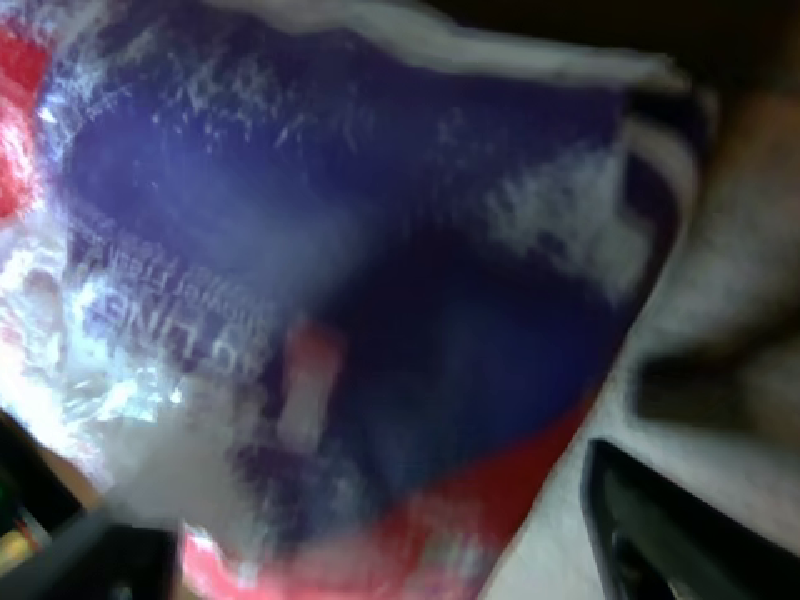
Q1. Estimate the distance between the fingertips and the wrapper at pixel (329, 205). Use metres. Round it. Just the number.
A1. 0.06

